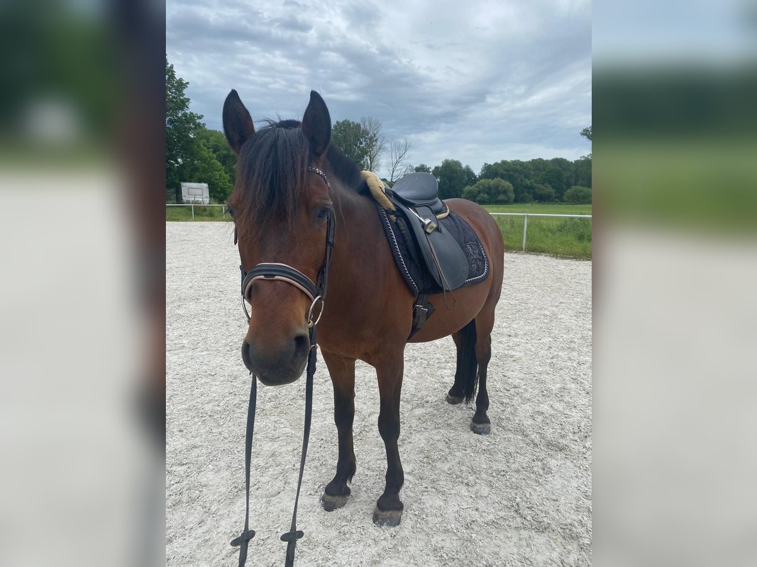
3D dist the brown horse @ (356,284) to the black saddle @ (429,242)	446 millimeters
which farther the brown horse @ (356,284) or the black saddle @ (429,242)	the black saddle
